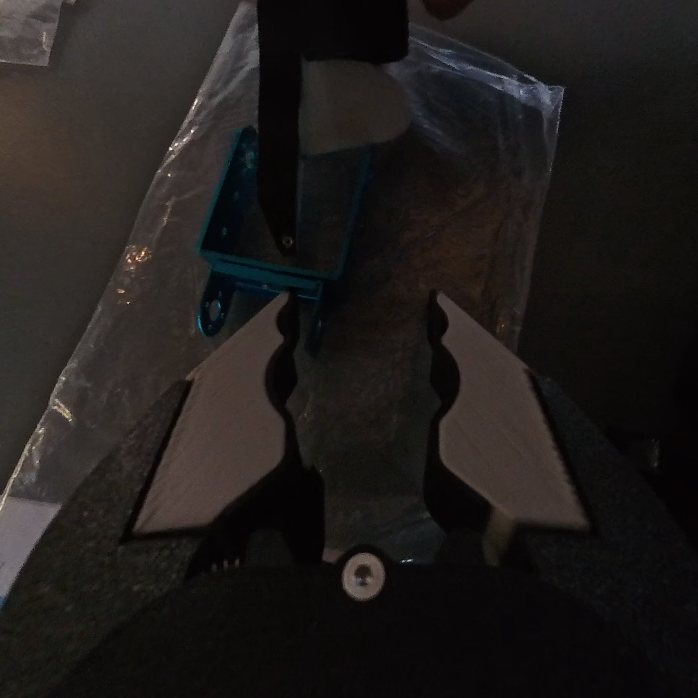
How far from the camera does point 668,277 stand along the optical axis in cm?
15.1

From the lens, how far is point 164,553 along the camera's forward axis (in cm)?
6.1

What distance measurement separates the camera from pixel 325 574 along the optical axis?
5.4 cm

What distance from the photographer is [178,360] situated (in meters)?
0.163

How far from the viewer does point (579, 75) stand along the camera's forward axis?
6.80 inches

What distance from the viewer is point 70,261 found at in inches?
6.93

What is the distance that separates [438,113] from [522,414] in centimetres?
15.9

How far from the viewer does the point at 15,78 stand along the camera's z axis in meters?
0.199

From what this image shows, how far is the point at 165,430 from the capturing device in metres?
0.081

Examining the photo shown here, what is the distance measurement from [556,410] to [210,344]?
0.132 metres

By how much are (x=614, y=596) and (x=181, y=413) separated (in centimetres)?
8.2

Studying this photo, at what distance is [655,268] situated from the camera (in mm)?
152

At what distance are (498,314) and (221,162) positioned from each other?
146 millimetres

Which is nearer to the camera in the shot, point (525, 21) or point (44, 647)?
point (44, 647)

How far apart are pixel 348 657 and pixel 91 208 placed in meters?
0.207

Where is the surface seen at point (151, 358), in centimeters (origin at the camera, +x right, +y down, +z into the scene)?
(-8.2, 0.3, 16.4)

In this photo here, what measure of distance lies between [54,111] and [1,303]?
10.1 cm

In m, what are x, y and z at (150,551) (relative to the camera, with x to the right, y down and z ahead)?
(-0.030, 0.031, 0.062)

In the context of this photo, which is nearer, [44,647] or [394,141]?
[44,647]

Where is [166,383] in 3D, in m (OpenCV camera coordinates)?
(-0.074, 0.013, 0.161)
